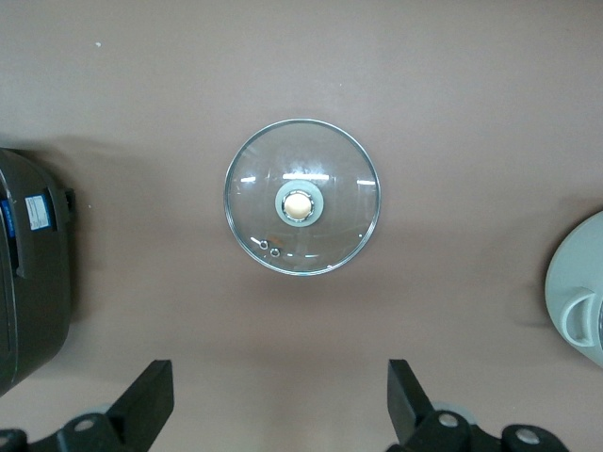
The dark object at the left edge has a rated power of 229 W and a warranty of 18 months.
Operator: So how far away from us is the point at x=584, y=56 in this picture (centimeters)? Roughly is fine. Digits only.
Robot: 49
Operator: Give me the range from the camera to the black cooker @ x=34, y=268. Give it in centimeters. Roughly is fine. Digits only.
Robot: 49
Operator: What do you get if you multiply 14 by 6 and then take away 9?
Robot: 75
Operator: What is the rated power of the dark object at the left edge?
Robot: 229 W
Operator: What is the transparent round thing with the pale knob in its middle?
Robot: A glass lid
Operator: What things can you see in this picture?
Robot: Glass lid, black appliance, pale green handled object, gripper fingers
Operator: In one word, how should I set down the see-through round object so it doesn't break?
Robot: Gently
